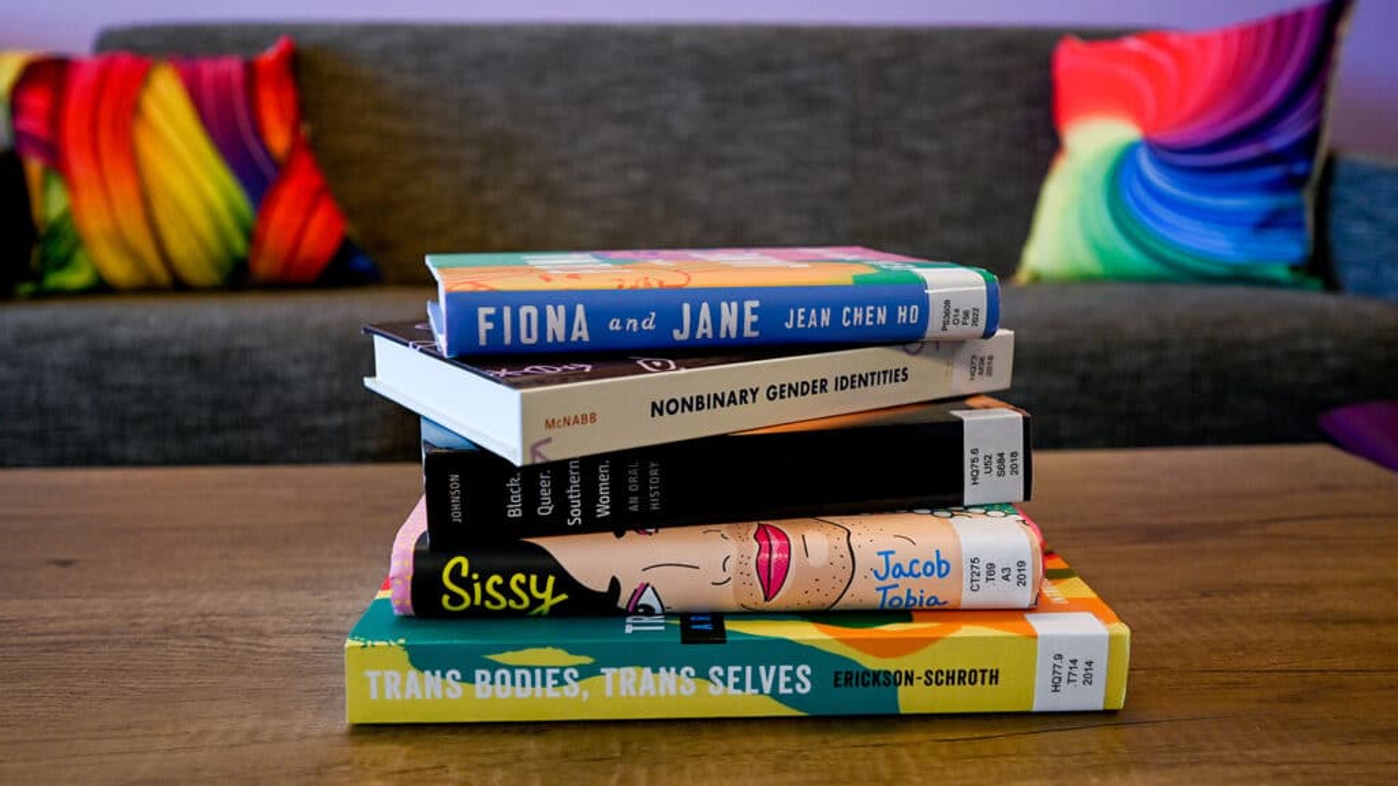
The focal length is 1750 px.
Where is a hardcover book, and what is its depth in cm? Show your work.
Position in the image: (737, 661)
Endpoints: (346, 672), (1128, 655)
Span in the image = √((1128 − 346)² + (672 − 655)²) = 782 px
Actual span ≈ 28.6 cm
Depth = focal length × actual span ÷ span in the image = 1750 × 28.6 ÷ 782 = 64.0 cm
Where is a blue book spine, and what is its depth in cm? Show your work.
Position in the image: (710, 318)
Endpoints: (433, 322), (995, 310)
Span in the image = √((995 − 433)² + (322 − 310)²) = 562 px
Actual span ≈ 21.3 cm
Depth = focal length × actual span ÷ span in the image = 1750 × 21.3 ÷ 562 = 66.3 cm
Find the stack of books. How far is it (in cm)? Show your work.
Position in the image: (720, 500)
Endpoints: (423, 478), (1034, 521)
Span in the image = √((1034 − 423)² + (521 − 478)²) = 613 px
Actual span ≈ 23.0 cm
Depth = focal length × actual span ÷ span in the image = 1750 × 23.0 ÷ 613 = 65.7 cm
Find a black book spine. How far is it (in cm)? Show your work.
Position in the image: (724, 482)
Endpoints: (426, 502), (1031, 456)
Span in the image = √((1031 − 426)² + (502 − 456)²) = 607 px
Actual span ≈ 23.3 cm
Depth = focal length × actual span ÷ span in the image = 1750 × 23.3 ÷ 607 = 67.2 cm
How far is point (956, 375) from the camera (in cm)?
72.8
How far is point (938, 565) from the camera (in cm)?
66.0
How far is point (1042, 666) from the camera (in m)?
0.643
